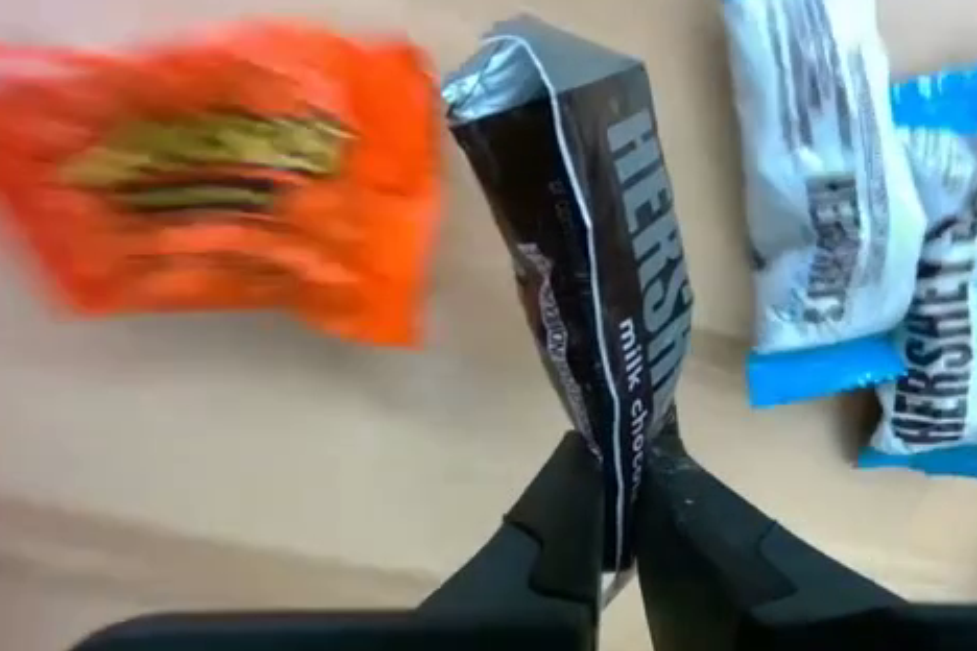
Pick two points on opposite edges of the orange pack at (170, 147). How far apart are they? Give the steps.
Real span ~ 4.6 cm
Edge pixels: (153, 312), (182, 40)
Span in pixels = sqrt((182 - 153)**2 + (312 - 40)**2) = 274 px
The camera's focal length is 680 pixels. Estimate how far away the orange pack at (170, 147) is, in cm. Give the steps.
Depth = focal length * real span / span in pixels = 680 * 4.6 / 274 = 11.4 cm
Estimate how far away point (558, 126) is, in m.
0.067
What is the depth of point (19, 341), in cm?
13.2
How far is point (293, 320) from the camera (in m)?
0.137
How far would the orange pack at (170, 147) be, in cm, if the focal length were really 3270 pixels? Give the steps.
Depth = focal length * real span / span in pixels = 3270 * 4.6 / 274 = 54.9 cm
